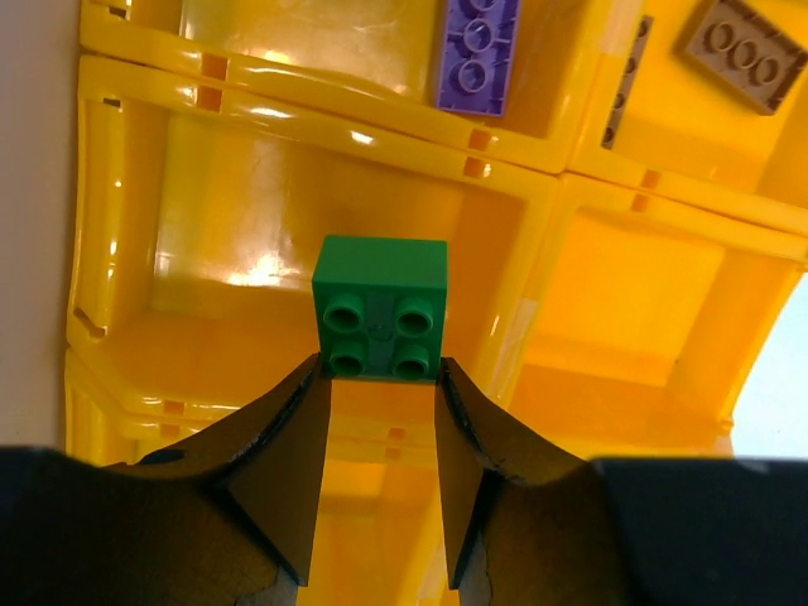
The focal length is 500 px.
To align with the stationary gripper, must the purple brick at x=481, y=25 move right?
No

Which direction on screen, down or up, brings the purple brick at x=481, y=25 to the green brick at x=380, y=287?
Down

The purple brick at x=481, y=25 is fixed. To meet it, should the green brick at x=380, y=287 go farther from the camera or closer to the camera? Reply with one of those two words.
Farther

